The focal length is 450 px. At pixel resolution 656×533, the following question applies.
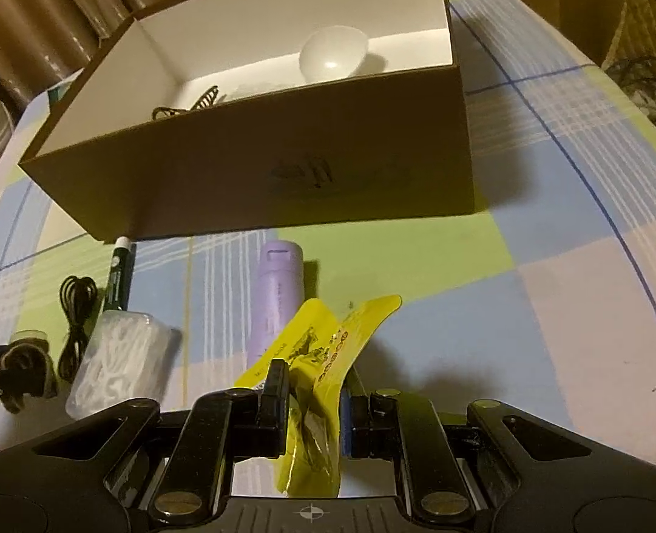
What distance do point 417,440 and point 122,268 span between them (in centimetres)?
34.0

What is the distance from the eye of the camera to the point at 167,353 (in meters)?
0.302

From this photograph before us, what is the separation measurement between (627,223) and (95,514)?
30.6 centimetres

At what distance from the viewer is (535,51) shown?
359 millimetres

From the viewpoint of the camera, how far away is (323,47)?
0.403 meters

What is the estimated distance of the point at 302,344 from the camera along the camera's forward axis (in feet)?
0.444

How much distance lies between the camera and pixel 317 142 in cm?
25.2

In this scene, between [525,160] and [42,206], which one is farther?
[42,206]

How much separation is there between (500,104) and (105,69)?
1.254 ft

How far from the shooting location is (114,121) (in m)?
0.412

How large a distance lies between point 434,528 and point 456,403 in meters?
0.186

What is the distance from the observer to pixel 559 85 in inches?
12.97

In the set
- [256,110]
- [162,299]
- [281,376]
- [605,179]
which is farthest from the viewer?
[162,299]

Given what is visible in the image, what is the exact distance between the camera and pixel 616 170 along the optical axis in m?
0.269

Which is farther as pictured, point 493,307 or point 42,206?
point 42,206

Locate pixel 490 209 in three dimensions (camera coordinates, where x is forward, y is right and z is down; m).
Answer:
(0.287, 0.108, -0.037)

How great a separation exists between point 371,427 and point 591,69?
1.289 feet

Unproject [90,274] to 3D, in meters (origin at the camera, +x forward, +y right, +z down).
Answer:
(0.380, -0.221, 0.007)

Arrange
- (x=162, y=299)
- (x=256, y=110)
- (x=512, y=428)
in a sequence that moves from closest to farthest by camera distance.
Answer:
(x=512, y=428) → (x=256, y=110) → (x=162, y=299)

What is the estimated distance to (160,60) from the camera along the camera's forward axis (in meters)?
0.480

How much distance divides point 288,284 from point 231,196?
8.0 centimetres

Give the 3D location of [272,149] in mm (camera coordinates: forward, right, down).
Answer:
(261, -32, -69)
